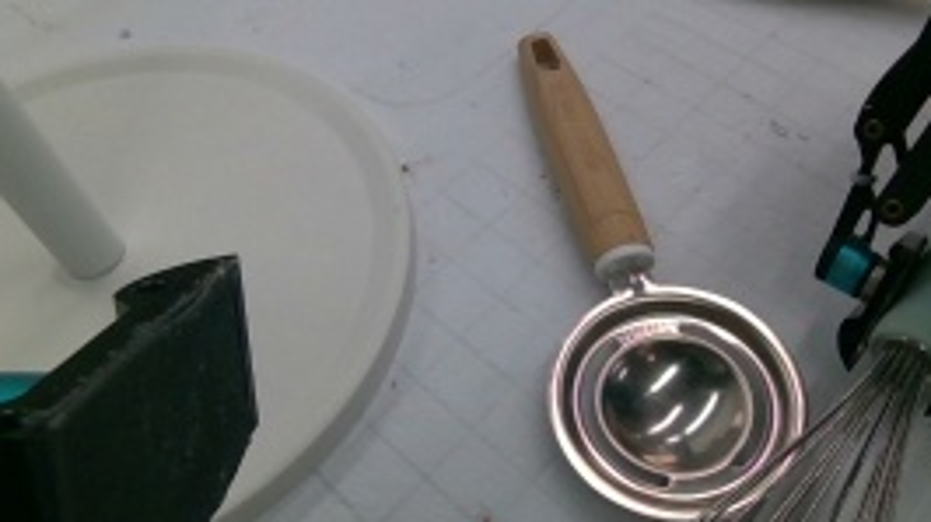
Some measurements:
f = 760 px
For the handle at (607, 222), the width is 22 mm.
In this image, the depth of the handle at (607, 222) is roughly 248 mm.
